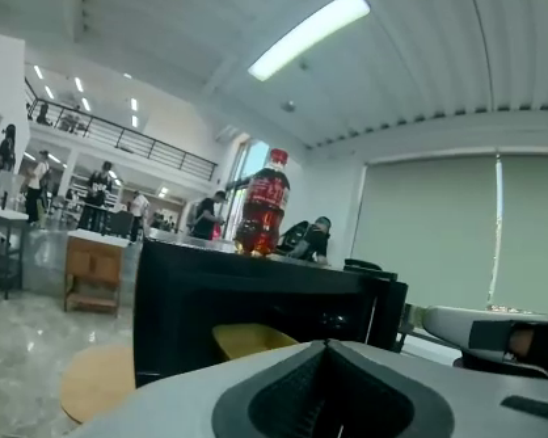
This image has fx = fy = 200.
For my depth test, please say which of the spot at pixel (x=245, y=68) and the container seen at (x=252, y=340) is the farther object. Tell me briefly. It would be the spot at pixel (x=245, y=68).
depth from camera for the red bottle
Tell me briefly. Estimated at 0.27 m.
